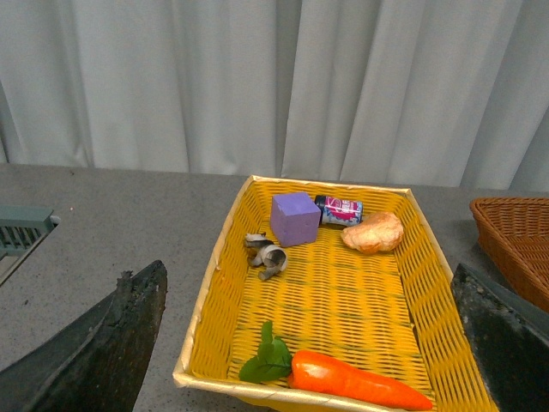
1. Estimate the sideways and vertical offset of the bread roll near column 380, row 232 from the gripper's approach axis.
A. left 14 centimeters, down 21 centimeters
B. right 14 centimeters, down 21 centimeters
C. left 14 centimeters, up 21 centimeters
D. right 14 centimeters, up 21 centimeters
B.
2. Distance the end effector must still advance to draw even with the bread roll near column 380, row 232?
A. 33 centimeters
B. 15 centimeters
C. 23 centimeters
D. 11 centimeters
A.
